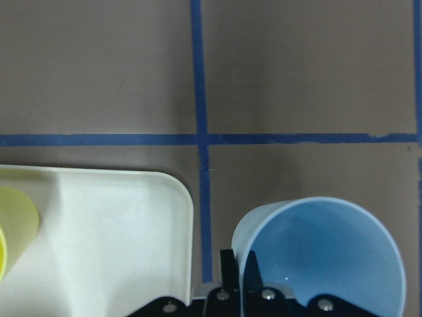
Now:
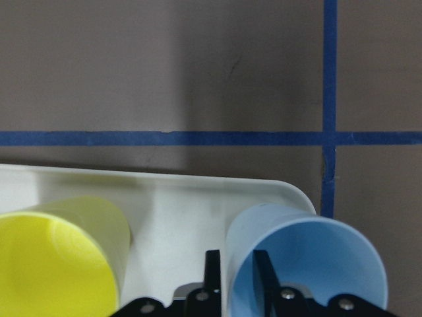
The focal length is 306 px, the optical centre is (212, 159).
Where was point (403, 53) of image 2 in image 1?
[257, 74]
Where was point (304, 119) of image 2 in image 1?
[182, 124]
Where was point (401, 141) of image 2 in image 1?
[260, 141]
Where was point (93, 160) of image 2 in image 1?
[6, 157]
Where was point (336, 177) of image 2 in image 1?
[210, 169]
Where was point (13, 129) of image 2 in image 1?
out of view
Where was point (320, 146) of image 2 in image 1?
[196, 146]
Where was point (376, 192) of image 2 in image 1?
[242, 181]
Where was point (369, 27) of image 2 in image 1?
[230, 54]
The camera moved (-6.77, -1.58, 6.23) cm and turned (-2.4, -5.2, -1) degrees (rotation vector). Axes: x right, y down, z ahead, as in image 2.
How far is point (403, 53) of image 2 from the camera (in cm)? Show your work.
In image 1: (257, 74)
Lens distortion: small
Corrected for the turn = (257, 74) rotated by (2.4, 5.2, 1) degrees = (288, 59)
Disparity in x = 288 - 403 = -115 px
Pixels from centre = 288 - 212 = 76 px
Depth = (focal length * move right - pixels from centre * move ahead) / disparity = (306 * (-6.77) - 76 * 6.23) / (-115) = (-2071.62 - 473.48) / (-115) = -2545.1 / (-115) = 22.1 cm
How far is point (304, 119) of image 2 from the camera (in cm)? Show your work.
In image 1: (182, 124)
Lens distortion: small
Corrected for the turn = (182, 124) rotated by (2.4, 5.2, 1) degrees = (211, 111)
Disparity in x = 211 - 304 = -93 px
Pixels from centre = 211 - 212 = -1 px
Depth = (focal length * move right - pixels from centre * move ahead) / disparity = (306 * (-6.77) - (-1) * 6.23) / (-93) = (-2071.62 - (-6.23)) / (-93) = -2065.39 / (-93) = 22.2 cm
